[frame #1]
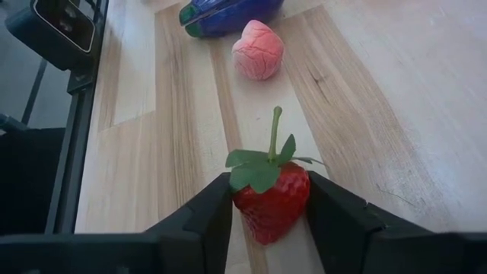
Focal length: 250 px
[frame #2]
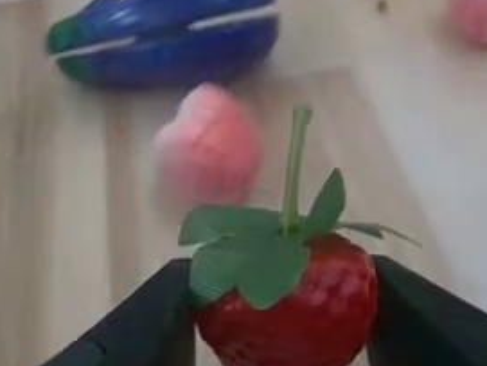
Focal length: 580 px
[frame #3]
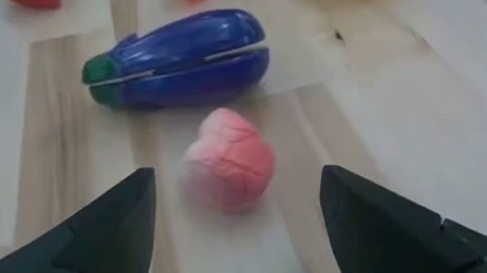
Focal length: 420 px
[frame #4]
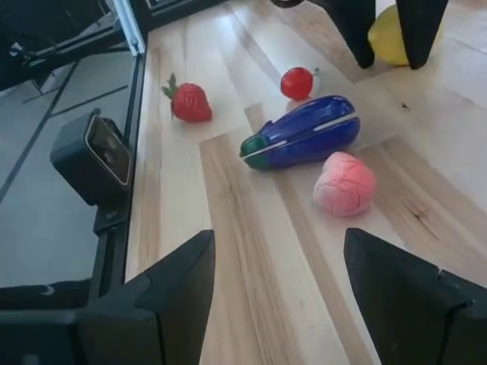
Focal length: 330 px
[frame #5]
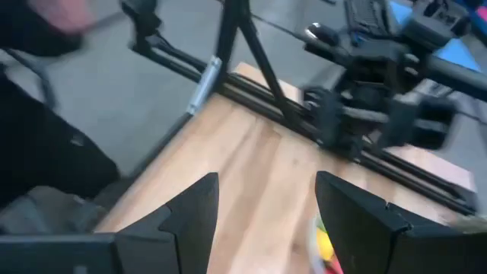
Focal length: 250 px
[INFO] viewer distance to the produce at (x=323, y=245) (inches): 17
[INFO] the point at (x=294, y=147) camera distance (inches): 25
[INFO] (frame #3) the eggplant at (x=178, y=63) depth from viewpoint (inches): 6
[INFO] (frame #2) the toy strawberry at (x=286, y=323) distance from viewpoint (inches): 4
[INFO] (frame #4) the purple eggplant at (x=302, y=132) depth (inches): 7
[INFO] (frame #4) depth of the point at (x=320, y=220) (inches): 7
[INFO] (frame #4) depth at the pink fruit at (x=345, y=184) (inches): 6
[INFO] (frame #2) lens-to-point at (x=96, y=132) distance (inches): 7
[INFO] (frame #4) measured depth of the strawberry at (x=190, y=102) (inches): 11
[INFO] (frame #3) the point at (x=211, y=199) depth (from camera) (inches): 5
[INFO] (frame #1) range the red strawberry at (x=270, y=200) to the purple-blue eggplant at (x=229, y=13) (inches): 5
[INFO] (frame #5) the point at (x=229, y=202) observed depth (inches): 20
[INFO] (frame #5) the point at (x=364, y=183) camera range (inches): 24
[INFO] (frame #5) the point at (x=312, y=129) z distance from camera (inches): 26
